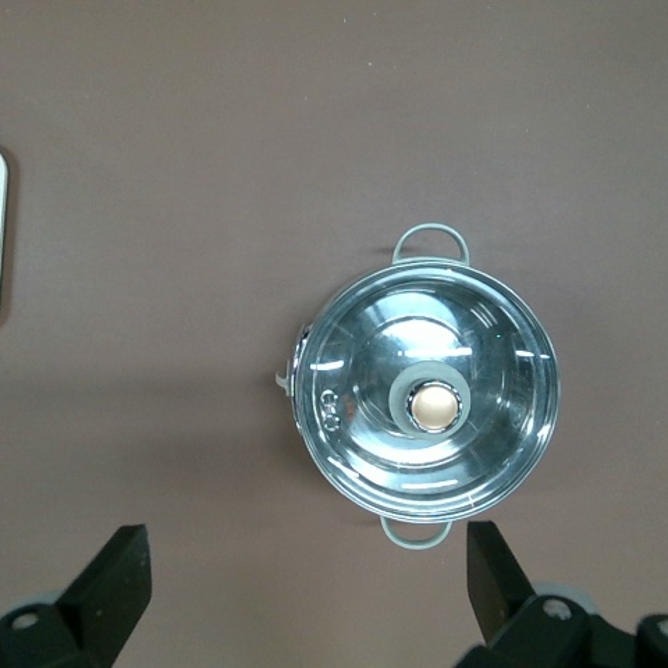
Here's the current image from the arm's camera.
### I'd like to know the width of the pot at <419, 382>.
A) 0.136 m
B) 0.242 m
B

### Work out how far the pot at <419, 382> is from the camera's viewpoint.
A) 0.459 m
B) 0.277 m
A

